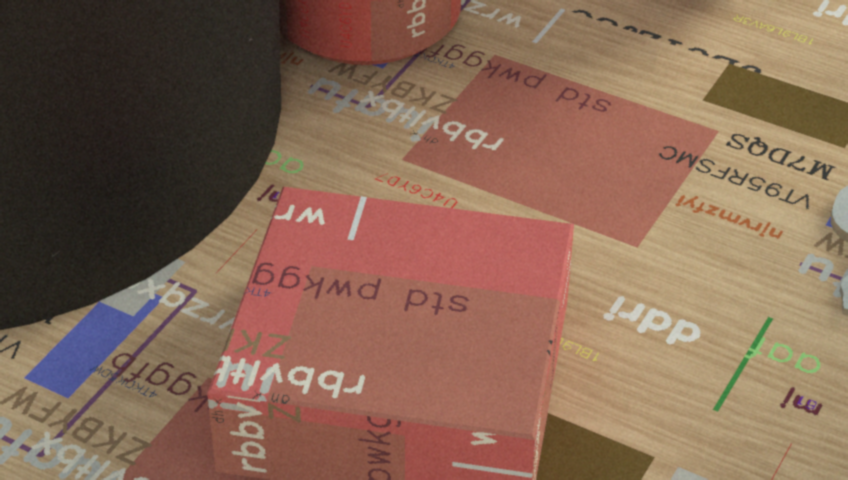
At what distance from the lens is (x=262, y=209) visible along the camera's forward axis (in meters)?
0.52

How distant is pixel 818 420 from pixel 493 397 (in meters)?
0.09

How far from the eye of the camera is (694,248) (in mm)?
512

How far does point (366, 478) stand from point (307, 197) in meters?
0.08

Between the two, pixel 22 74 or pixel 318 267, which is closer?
pixel 22 74

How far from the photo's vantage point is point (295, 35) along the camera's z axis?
568mm

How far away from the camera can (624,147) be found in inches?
21.43

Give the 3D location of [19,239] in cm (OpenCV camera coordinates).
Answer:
(-10.3, 0.0, 46.6)

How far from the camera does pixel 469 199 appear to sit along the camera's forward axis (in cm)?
52.6

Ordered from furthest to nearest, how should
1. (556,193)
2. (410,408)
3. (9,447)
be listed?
(556,193)
(9,447)
(410,408)

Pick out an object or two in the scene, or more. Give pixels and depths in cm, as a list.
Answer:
- box (392,343): 44.2 cm

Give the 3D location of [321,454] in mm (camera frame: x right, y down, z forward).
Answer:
(-25, 51, 438)

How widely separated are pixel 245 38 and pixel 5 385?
0.366 ft

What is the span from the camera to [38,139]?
0.45m

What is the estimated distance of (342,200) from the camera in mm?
480

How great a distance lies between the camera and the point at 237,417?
17.11 inches

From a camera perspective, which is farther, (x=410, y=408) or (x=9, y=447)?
(x=9, y=447)

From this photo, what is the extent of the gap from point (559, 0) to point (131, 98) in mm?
189
